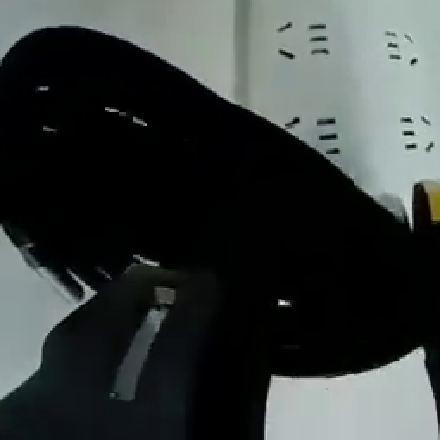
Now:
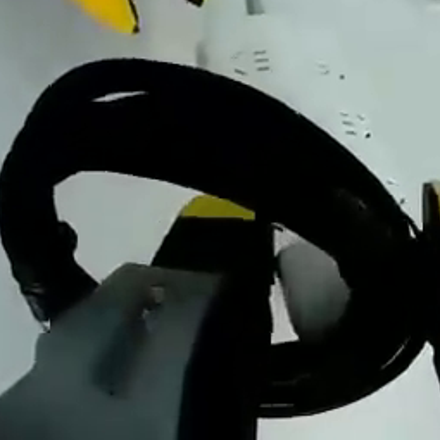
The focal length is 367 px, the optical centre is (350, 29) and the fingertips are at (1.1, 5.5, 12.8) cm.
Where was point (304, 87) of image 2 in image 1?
out of view
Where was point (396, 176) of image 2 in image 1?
[430, 114]
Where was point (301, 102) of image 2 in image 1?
[348, 14]
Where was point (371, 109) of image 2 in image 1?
[422, 33]
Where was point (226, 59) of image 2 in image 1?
out of view
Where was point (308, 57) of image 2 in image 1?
out of view
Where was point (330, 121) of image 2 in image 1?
[374, 41]
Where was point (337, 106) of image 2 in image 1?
[386, 23]
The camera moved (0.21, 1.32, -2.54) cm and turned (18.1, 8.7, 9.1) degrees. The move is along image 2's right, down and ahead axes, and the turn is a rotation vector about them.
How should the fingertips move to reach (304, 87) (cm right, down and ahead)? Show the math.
Same point in image 1: out of view, so can't triangulate
Depth: about 23.2 cm
Right of the camera = (x - centre x) * depth / focal length = (304 - 350) * 23.2 / 367 = -2.9 cm
Down from the camera = (y - centre y) * depth / focal length = (87 - 29) * 23.2 / 367 = 3.7 cm
From the fingertips = (right, down, depth) - fingertips = (-2.9, 3.7, 23.2) - (1.1, 5.5, 12.8) = (-4.0, -1.8, 10.4) cm
Between the fingers? no
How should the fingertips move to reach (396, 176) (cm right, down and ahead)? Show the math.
Same point in image 1: (430, 114)
Lens distortion: too large to triangulate
Depth: about 21.5 cm
Right of the camera: about 2.8 cm
Down from the camera: about 9.2 cm
From the fingertips = (right, down, depth) - fingertips = (2.8, 9.2, 21.5) - (1.1, 5.5, 12.8) = (1.7, 3.7, 8.7) cm
Between the fingers? no
